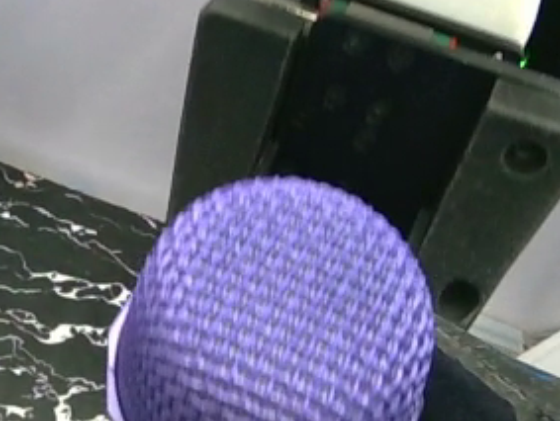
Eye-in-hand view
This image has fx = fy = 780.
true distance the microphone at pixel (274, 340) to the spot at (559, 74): 20 centimetres
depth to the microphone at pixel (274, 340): 10 centimetres
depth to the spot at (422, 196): 18 centimetres
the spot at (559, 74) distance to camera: 27 centimetres
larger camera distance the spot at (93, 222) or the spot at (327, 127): the spot at (93, 222)
